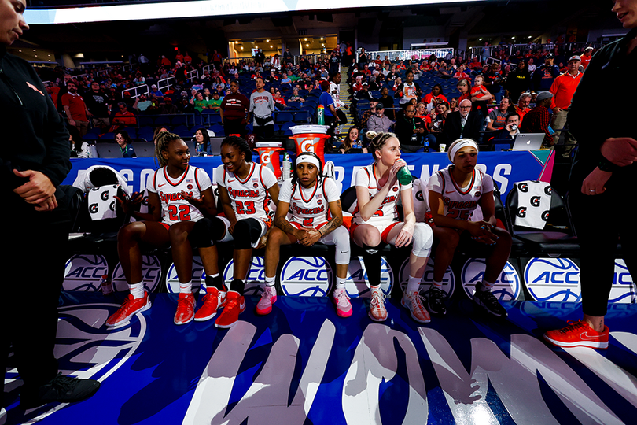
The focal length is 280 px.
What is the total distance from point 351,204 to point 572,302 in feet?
7.54

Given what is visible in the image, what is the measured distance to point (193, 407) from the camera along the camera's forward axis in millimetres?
1591

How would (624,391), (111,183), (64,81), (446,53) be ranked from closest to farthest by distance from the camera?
(624,391) < (111,183) < (64,81) < (446,53)

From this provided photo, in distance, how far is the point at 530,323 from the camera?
231 centimetres

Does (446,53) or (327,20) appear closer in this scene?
(446,53)

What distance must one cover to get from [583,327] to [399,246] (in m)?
1.37

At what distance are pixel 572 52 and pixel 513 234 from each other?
19872 millimetres

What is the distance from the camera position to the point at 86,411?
1.58 meters

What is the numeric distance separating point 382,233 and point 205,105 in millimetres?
9209

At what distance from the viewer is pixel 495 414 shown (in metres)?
1.53

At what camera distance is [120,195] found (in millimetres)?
3223

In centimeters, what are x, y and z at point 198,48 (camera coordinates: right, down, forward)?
(-996, -1362, 2322)

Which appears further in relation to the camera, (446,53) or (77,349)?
(446,53)

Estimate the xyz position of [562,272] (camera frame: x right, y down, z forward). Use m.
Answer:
(2.36, 0.58, 2.71)

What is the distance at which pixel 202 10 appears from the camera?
11.3m

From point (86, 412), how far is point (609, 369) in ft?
10.6

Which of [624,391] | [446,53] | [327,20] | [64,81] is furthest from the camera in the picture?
[327,20]

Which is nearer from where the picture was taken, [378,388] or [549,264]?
[378,388]

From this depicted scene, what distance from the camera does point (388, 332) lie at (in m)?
2.21

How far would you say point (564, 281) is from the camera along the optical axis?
2.70 meters

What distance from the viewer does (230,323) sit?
2.31 m

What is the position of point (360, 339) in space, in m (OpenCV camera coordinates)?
(0.32, 0.97, 2.13)

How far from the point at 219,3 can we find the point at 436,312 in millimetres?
13757
